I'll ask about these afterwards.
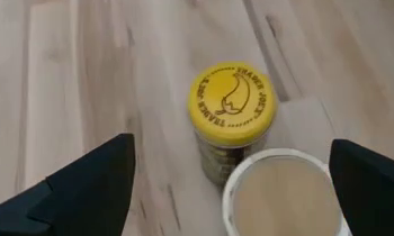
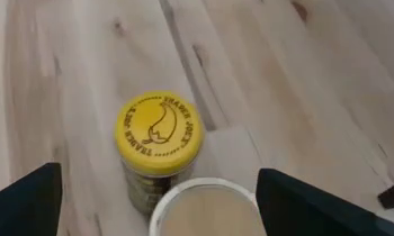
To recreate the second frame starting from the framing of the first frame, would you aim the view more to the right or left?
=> right
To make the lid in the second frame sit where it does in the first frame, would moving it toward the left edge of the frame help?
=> no
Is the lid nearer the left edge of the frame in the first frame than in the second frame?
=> no
